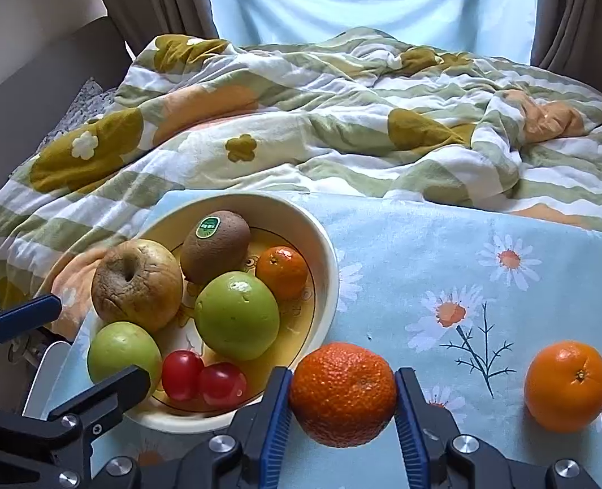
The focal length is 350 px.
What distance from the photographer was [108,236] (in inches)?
25.95

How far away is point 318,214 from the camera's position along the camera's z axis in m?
0.311

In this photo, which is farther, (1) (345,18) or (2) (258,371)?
(1) (345,18)

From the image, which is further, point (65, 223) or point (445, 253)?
point (65, 223)

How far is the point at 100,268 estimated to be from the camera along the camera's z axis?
0.734 ft

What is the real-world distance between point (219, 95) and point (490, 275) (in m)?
0.744

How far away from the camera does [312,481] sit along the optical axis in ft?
0.562

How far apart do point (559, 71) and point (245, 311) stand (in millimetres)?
1404

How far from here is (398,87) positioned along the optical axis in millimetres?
853

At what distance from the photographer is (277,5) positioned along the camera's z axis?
121.8 cm

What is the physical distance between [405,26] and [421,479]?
148.5 centimetres

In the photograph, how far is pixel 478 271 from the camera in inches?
9.56

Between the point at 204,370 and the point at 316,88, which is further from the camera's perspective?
the point at 316,88

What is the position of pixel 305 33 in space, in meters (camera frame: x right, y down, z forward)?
(-0.007, -0.906, 1.285)

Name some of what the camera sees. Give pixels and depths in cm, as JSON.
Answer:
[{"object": "table", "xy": [484, 414], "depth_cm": 17.5}, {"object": "bowl", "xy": [331, 267], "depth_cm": 22.5}, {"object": "rough-skinned mandarin", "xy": [342, 393], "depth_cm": 9.7}]

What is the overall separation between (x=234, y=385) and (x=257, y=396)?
2.0cm

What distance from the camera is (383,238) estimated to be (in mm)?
281

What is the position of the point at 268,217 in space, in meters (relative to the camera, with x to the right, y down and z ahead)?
(-0.027, -0.022, 0.290)
